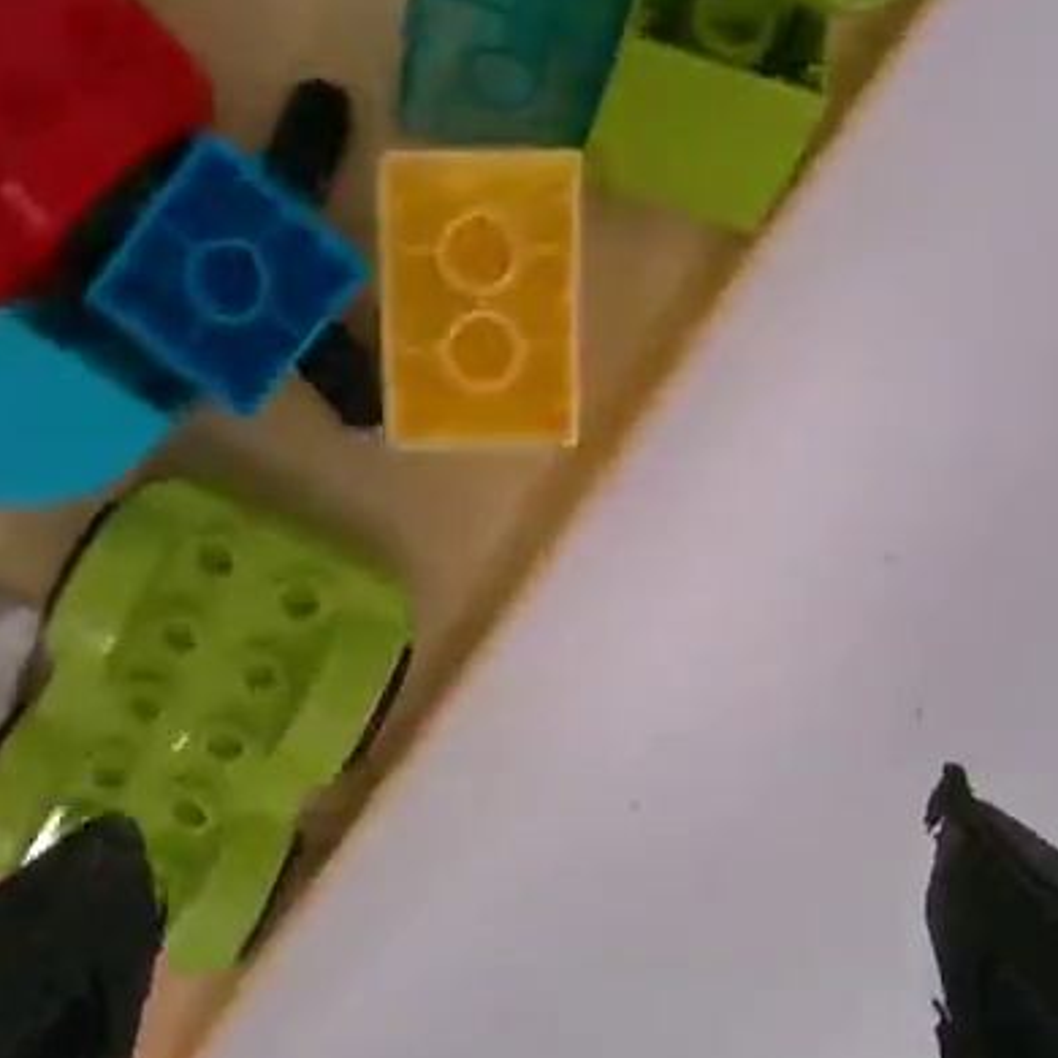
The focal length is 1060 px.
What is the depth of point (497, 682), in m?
0.220
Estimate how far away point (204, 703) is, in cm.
19.2
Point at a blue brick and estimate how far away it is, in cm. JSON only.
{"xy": [229, 275], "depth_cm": 17.0}
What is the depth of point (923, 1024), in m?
0.243
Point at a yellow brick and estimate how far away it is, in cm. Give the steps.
Location: (481, 302)
Edges: (478, 150), (478, 446)
Apparent size = 446 - 150 = 296 px
True size ~ 4.8 cm
Depth = focal length * true size / apparent size = 1060 * 4.8 / 296 = 17.2 cm
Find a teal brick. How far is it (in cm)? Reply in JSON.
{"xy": [516, 12], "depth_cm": 16.9}
